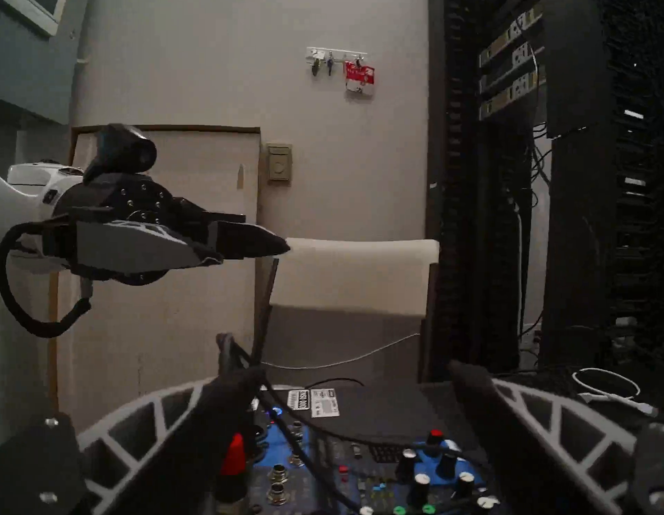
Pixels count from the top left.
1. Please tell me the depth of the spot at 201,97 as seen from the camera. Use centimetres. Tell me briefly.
Seen from the camera, the spot at 201,97 lies at a depth of 112.0 cm.
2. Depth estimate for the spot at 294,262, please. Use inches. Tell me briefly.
Seen from the camera, the spot at 294,262 lies at a depth of 38.6 in.
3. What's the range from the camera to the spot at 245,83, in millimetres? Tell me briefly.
The distance from the camera to the spot at 245,83 is 1137 mm.
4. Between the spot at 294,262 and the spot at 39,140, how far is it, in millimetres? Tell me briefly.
Taking depth into account, the spot at 39,140 and the spot at 294,262 are 991 mm apart.
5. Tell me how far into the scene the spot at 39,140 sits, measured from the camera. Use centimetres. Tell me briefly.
In camera coordinates, the spot at 39,140 has a depth of 103.6 cm.
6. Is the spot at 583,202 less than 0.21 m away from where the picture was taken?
No.
